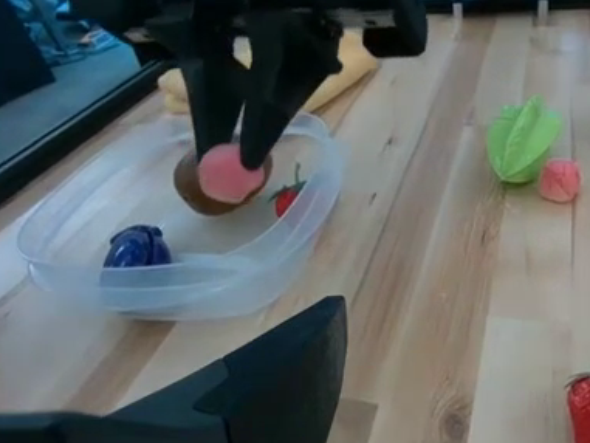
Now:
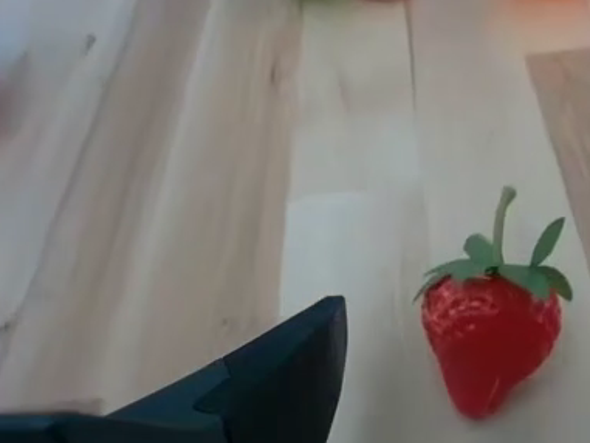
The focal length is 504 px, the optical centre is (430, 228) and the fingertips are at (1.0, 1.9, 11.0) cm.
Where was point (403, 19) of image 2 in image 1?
[570, 216]
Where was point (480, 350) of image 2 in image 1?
out of view
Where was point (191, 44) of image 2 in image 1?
[433, 208]
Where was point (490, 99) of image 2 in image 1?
out of view
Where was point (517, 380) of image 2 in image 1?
out of view
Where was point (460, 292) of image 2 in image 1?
out of view
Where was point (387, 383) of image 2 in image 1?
[539, 435]
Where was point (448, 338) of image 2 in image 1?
[583, 411]
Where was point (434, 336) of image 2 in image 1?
[574, 409]
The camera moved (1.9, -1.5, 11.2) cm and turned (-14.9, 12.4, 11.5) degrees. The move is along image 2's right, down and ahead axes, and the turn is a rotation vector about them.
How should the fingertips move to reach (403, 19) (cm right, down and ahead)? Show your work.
Match in image 1: (570, 216)
Lens distortion: small
Without the rotation = (570, 216) rotated by (14.9, -12.4, -11.5) degrees = (443, 67)
Disparity in y = 67 - 19 = 48 px
Pixels from centre = 67 - 228 = -161 px
Depth = (focal length * move down - pixels from centre * move ahead) / disparity = (504 * (-1.5) - (-161) * 11.2) / 48 = (-756 - (-1803.2)) / 48 = 1047.2 / 48 = 21.8 cm
Right of the camera = (x - centre x) * depth / focal length = (403 - 430) * 21.8 / 504 = -1.2 cm
Down from the camera = (y - centre y) * depth / focal length = (19 - 228) * 21.8 / 504 = -9.0 cm
Offset = (right, down, depth) - fingertips = (-1.2, -9.0, 21.8) - (1.0, 1.9, 11.0) = (-2.2, -10.9, 10.8) cm
Between the fingers? no
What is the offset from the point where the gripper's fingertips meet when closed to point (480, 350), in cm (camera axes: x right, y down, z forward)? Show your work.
Match in image 1: out of view, so can't triangulate
Estimated depth ≈ 10.7 cm
Right of the camera = (x - centre x) * depth / focal length = (480 - 430) * 10.7 / 504 = 1.1 cm
Down from the camera = (y - centre y) * depth / focal length = (350 - 228) * 10.7 / 504 = 2.6 cm
Offset = (right, down, depth) - fingertips = (1.1, 2.6, 10.7) - (1.0, 1.9, 11.0) = (0.1, 0.7, -0.3) cm
Between the fingers? yes
